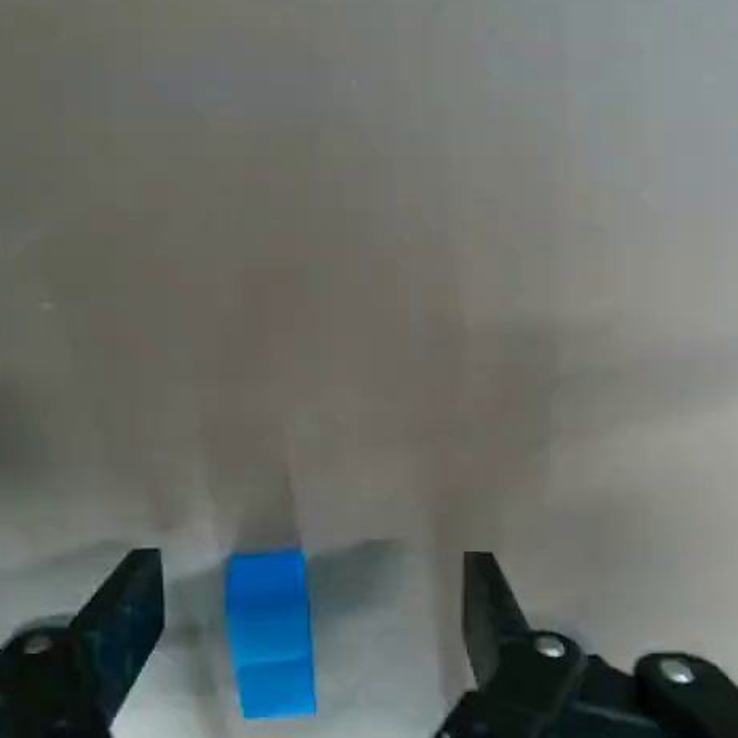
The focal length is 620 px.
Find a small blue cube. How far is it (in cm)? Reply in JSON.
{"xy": [266, 584], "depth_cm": 15.3}
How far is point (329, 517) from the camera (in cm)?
16.3
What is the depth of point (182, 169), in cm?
12.8
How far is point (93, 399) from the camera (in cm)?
14.4
